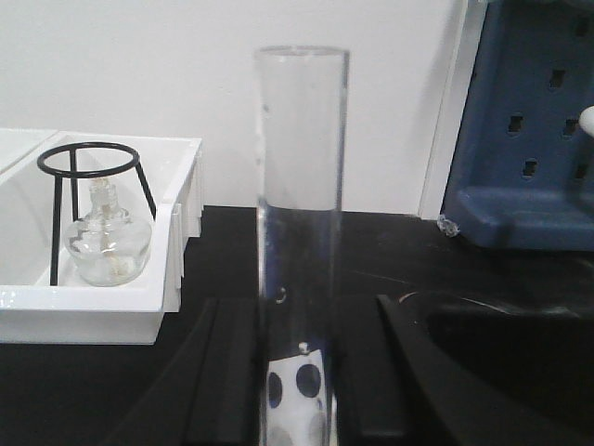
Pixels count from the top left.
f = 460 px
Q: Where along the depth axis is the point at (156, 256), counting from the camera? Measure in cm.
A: ~35.3 cm
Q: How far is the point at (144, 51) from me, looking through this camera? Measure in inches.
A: ~21.7 in
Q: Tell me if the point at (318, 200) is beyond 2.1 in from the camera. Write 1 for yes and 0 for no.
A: 1
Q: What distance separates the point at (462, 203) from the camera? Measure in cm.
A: ~58.0 cm
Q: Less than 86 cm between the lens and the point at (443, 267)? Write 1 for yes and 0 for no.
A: 1
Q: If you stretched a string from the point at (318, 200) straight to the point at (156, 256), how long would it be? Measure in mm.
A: ~281 mm
